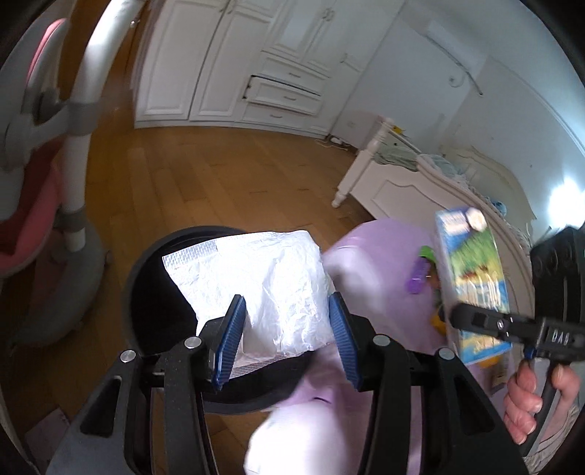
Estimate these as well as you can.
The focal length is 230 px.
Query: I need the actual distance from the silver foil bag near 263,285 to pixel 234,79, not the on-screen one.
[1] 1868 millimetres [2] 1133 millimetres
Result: [1] 1868 millimetres
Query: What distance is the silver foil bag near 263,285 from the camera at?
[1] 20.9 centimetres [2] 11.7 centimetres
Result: [2] 11.7 centimetres
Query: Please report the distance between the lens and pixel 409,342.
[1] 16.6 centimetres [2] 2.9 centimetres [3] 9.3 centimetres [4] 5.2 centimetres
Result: [1] 16.6 centimetres
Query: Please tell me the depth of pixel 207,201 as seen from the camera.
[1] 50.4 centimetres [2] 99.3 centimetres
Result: [2] 99.3 centimetres
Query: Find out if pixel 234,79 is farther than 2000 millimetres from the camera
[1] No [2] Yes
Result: [1] No
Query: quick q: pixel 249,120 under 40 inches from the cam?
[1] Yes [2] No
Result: [2] No
